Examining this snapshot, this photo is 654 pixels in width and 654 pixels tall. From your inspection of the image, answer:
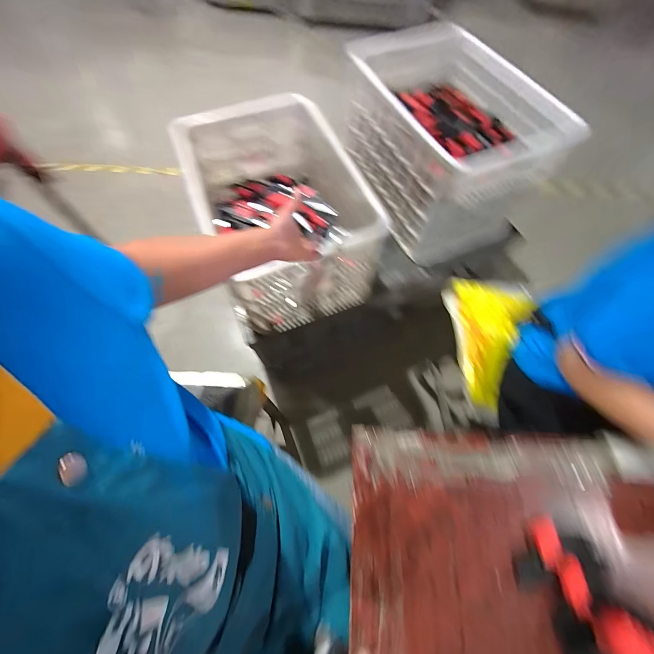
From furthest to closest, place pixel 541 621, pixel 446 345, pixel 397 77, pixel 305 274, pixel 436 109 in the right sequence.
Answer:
1. pixel 446 345
2. pixel 397 77
3. pixel 436 109
4. pixel 305 274
5. pixel 541 621

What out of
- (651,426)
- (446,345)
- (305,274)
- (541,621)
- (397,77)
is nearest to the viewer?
(541,621)

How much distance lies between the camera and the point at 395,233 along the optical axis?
1.042 meters

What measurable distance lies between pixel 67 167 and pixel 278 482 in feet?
6.979

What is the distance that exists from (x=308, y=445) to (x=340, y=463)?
13.8 centimetres

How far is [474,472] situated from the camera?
466 millimetres

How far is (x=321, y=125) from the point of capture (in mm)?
971

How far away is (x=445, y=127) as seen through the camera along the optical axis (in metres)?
0.906

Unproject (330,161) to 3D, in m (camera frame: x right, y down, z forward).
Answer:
(0.013, -0.608, 1.070)

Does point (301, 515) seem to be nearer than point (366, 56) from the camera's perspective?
Yes

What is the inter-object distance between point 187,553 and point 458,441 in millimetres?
443

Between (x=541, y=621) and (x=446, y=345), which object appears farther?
(x=446, y=345)

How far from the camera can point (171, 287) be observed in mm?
424

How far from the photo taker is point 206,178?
1036 mm

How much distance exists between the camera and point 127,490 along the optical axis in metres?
0.172

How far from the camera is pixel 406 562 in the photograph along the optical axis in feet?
1.376

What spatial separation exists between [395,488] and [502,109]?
1.158 metres

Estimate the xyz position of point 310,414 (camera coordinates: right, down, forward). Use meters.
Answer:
(-0.068, 0.367, 1.214)

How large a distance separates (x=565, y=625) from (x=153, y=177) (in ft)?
7.372

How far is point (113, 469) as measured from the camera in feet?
0.558

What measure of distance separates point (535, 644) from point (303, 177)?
131.6cm

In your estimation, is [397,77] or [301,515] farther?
[397,77]

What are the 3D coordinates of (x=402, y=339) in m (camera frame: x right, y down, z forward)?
(0.429, 0.073, 1.643)
